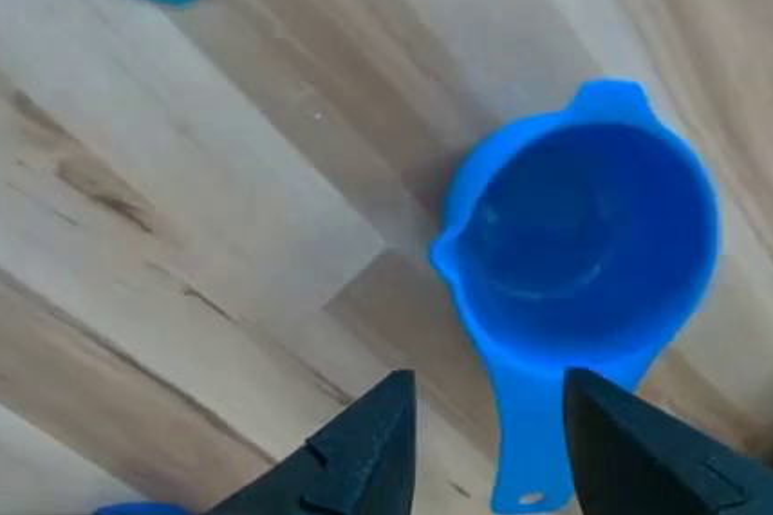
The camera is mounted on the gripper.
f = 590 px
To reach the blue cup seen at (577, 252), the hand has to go right.
